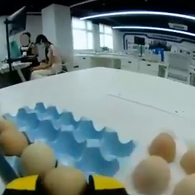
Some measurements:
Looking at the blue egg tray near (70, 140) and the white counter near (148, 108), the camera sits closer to the blue egg tray.
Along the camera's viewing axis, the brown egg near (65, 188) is 8.2 cm out.
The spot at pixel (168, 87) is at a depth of 64.0 cm.
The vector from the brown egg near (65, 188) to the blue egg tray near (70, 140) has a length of 9.9 cm.
